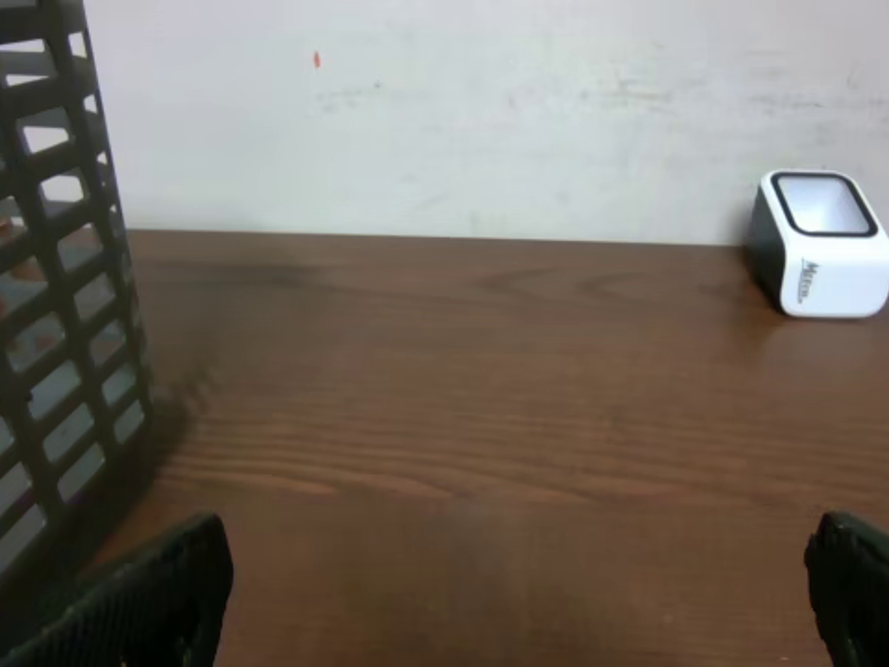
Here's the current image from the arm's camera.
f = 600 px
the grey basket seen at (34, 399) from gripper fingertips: 22.6 cm
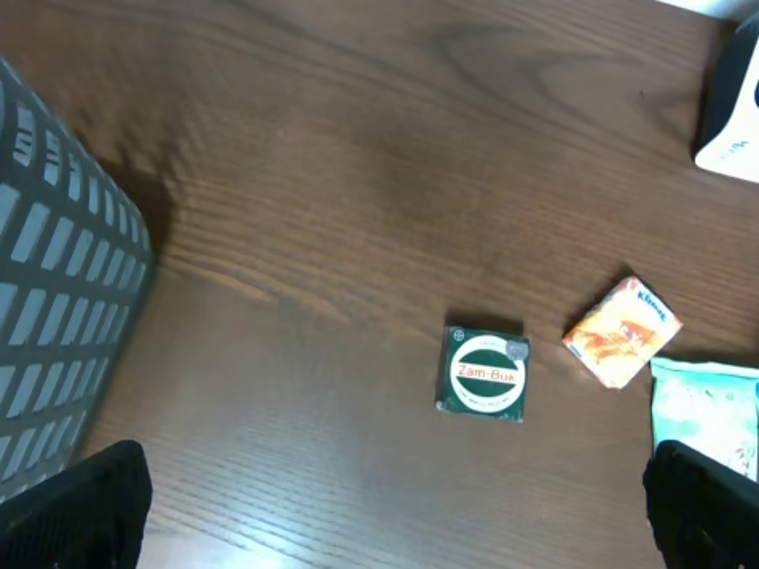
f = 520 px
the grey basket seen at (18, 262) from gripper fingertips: 20.3 cm
